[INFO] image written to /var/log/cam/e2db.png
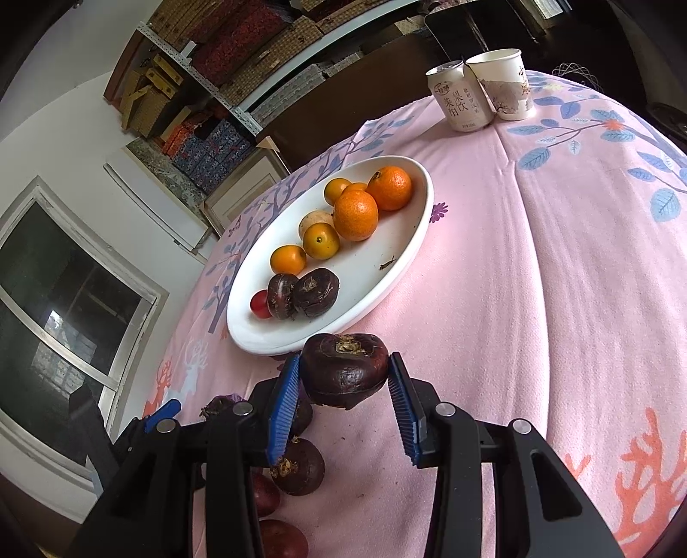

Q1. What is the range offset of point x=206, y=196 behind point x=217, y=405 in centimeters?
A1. 124.1

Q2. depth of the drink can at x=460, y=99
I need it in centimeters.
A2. 22.8

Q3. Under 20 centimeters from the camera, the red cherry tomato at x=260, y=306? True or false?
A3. False.

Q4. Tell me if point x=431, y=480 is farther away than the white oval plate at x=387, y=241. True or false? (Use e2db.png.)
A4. False.

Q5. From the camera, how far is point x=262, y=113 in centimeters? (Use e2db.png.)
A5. 100.2

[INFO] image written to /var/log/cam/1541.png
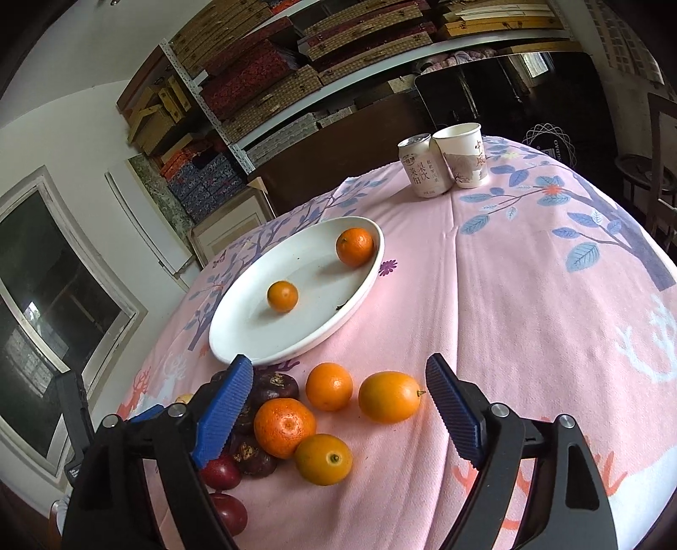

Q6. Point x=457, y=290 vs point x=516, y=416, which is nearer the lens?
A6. point x=516, y=416

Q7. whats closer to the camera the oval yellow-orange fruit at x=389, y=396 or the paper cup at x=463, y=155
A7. oval yellow-orange fruit

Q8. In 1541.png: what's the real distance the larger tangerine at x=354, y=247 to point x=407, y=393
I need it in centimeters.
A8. 18.7

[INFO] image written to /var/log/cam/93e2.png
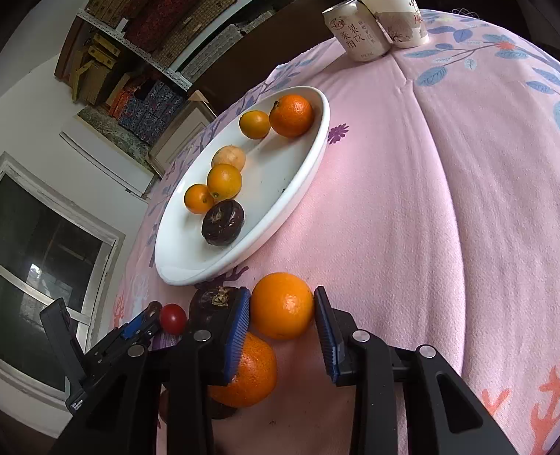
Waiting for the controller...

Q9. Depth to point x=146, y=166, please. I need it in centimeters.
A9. 138.3

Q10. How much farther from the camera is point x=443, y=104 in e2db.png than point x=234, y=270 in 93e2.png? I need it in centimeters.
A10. 6.4

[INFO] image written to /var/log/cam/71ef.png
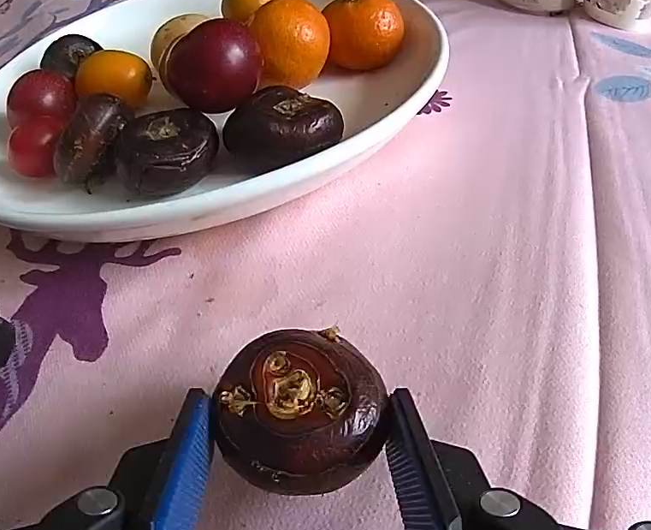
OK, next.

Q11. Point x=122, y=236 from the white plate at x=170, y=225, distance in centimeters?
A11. 2.1

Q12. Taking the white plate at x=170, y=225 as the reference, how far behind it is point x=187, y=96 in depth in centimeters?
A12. 4.1

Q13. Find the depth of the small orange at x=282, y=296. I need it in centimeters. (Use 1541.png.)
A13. 29.8

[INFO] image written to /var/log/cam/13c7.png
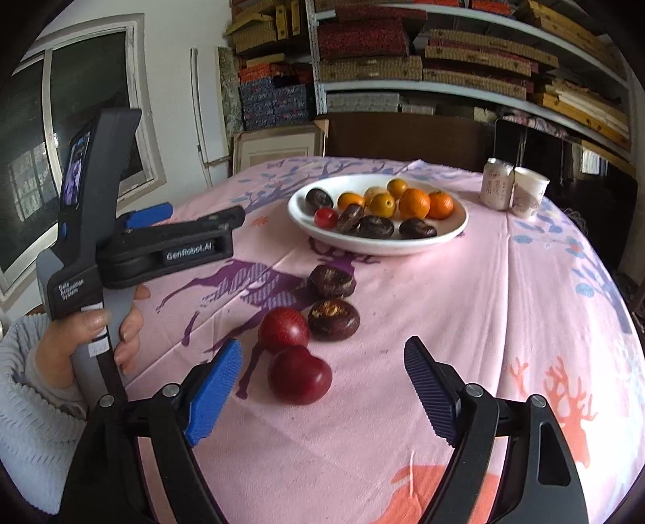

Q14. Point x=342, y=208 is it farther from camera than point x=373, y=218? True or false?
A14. True.

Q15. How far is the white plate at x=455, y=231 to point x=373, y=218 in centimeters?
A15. 10.1

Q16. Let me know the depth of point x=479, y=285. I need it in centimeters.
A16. 22.6

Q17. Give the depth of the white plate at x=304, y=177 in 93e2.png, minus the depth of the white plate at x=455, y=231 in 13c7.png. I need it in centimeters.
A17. -11.7

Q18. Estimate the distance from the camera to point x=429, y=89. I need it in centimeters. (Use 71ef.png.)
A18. 19.0

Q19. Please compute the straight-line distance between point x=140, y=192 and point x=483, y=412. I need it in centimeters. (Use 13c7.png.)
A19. 150.1

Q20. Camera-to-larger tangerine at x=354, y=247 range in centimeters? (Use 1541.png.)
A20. 29.5

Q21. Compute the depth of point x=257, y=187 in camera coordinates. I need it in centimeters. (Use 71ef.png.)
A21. 15.7

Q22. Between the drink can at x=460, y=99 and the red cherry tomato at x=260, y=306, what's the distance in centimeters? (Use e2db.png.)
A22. 32.7

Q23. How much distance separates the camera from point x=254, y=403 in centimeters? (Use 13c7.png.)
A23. 15.2

